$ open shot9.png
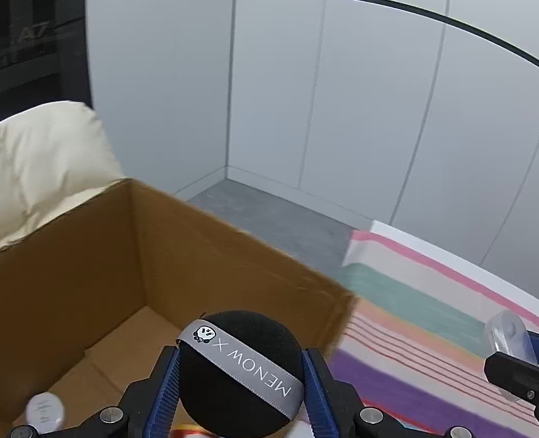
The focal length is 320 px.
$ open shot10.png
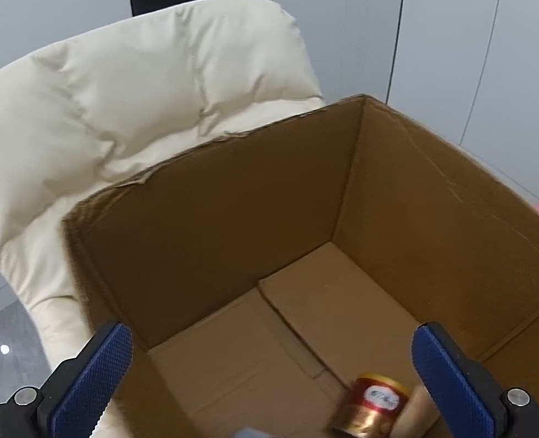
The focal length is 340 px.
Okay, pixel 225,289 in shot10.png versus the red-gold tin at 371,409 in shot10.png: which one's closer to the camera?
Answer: red-gold tin at 371,409 in shot10.png
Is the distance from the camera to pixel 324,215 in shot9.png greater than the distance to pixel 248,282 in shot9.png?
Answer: Yep.
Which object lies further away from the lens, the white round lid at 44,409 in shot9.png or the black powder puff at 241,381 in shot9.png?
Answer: white round lid
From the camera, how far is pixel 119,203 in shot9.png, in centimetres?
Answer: 32.7
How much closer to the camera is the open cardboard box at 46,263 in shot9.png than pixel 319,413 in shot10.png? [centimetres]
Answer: 4.0
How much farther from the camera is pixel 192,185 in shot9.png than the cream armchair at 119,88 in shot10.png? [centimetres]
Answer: 115.0
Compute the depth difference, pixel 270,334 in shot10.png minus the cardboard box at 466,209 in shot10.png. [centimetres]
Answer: 9.2
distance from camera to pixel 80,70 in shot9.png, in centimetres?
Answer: 76.0
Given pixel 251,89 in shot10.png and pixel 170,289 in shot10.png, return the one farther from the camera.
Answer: pixel 251,89 in shot10.png
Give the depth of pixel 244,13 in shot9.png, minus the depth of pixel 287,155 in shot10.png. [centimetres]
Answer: 93.3
